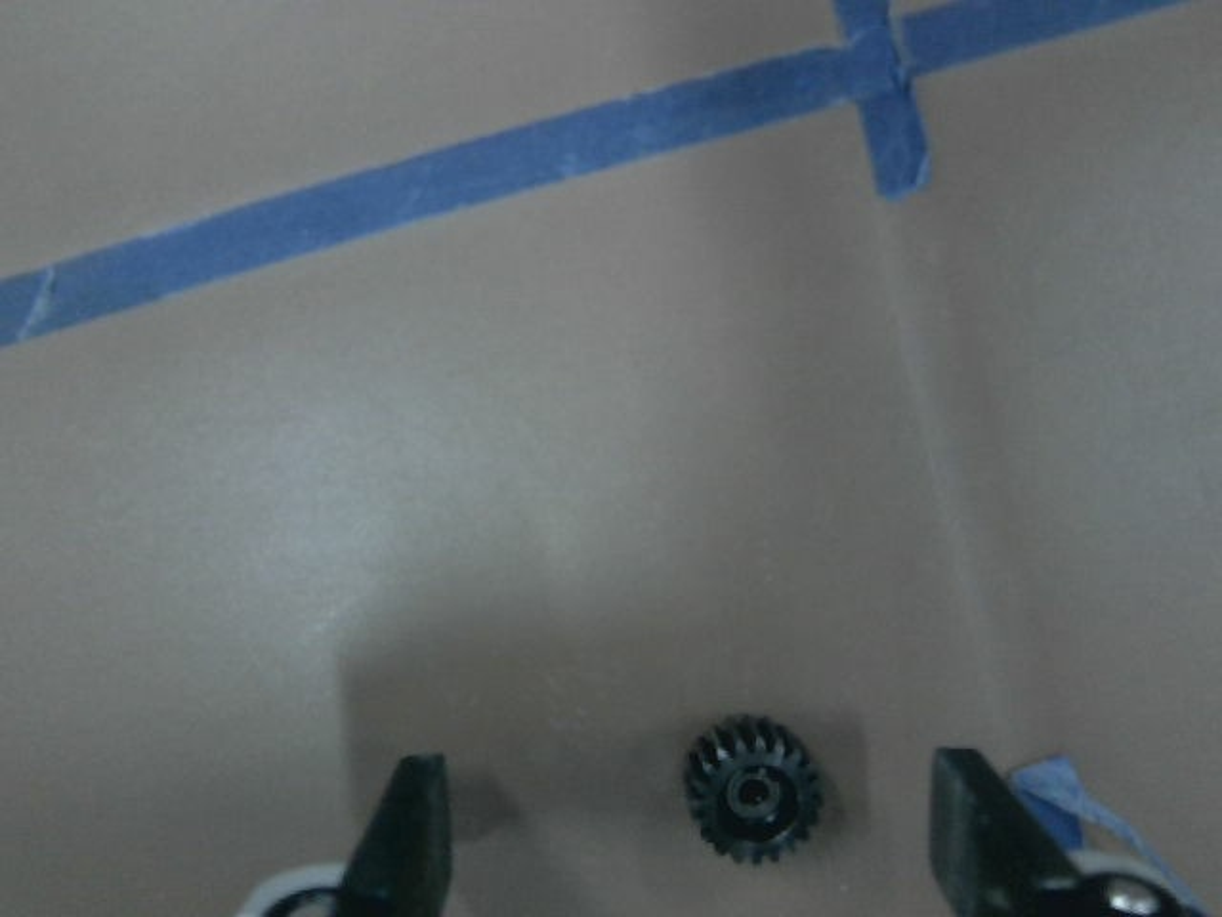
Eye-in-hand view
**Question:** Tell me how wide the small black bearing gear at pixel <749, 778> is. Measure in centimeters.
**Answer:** It measures about 2.2 cm.

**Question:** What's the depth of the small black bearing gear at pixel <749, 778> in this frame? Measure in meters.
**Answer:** That's 0.148 m.

